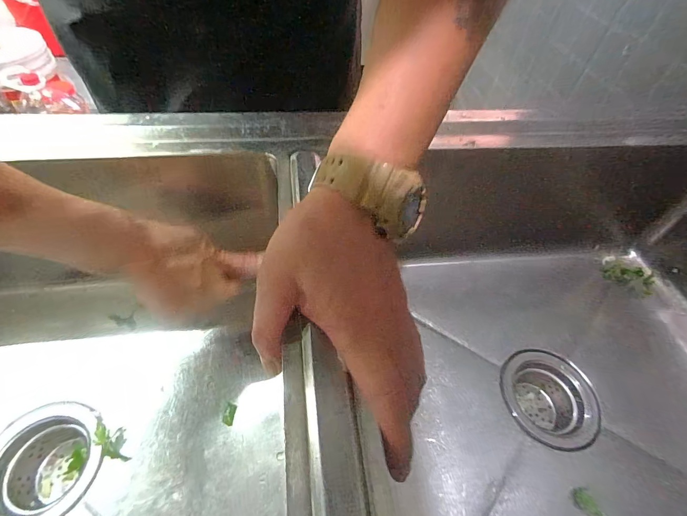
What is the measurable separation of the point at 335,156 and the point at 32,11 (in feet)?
9.247

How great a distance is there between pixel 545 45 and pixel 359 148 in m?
0.846

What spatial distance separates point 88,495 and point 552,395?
0.522 meters

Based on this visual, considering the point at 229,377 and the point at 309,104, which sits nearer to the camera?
the point at 229,377

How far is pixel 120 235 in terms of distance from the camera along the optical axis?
0.950 feet

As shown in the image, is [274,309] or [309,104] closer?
[274,309]

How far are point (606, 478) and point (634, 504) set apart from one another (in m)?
0.027

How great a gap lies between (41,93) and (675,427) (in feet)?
5.834

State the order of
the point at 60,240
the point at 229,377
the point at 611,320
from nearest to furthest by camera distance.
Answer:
the point at 60,240, the point at 229,377, the point at 611,320

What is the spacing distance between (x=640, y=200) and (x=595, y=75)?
0.298 m

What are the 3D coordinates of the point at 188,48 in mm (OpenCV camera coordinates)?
(-190, -257, 417)

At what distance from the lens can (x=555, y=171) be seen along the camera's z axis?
0.794 metres

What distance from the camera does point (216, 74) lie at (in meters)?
0.434

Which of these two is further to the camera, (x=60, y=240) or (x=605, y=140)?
(x=605, y=140)

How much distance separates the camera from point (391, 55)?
221 millimetres

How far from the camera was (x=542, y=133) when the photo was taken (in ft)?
2.662

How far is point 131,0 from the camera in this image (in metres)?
0.383

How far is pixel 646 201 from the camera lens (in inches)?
21.30

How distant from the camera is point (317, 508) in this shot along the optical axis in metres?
0.161

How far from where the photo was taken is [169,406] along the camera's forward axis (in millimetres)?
369

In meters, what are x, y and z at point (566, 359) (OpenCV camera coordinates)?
(0.283, 0.129, 0.433)

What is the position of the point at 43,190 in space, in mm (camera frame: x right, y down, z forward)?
(-235, -53, 266)

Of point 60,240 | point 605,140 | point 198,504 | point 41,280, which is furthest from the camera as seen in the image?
point 605,140
